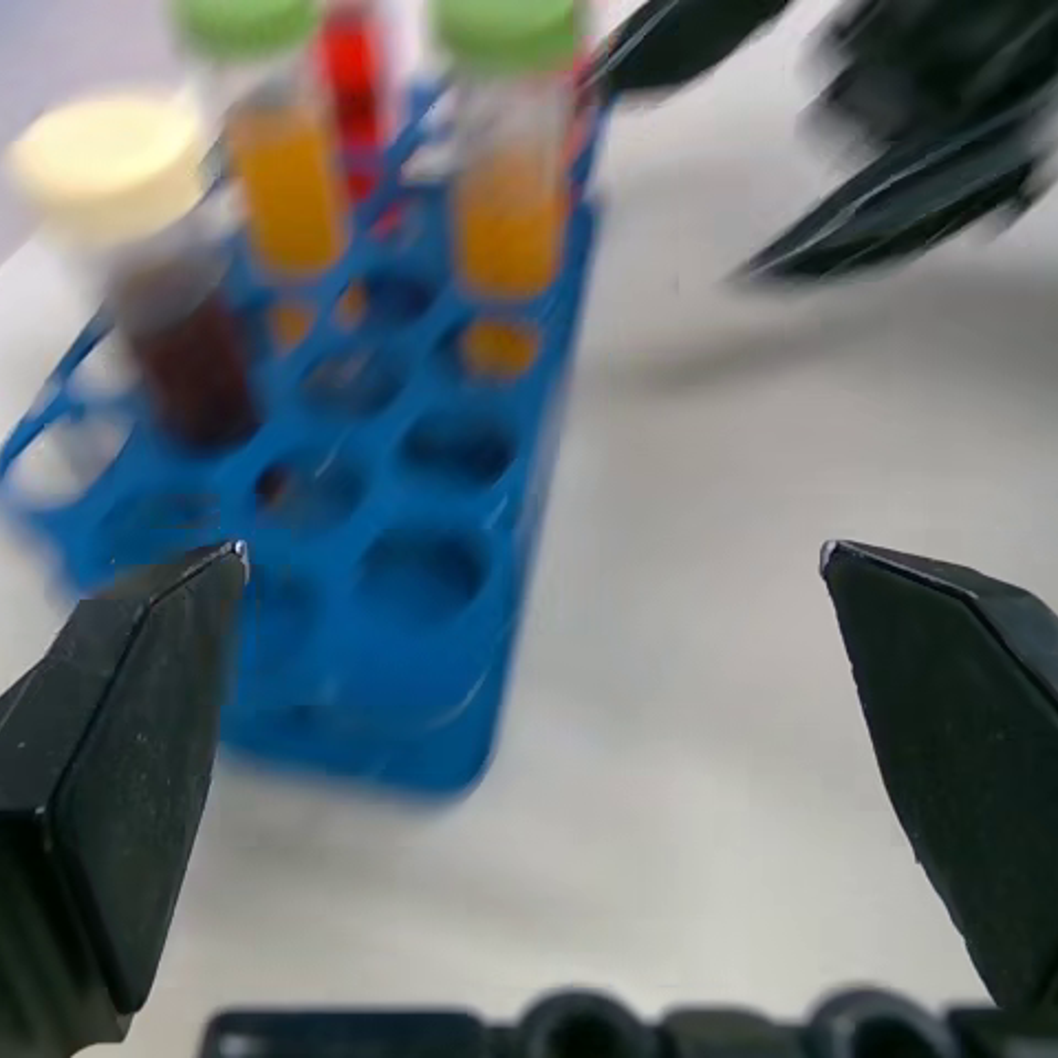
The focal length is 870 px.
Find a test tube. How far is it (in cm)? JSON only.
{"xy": [106, 166], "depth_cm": 15.6}
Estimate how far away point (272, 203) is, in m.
0.24
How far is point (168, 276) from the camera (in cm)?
17.5
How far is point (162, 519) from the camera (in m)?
0.21
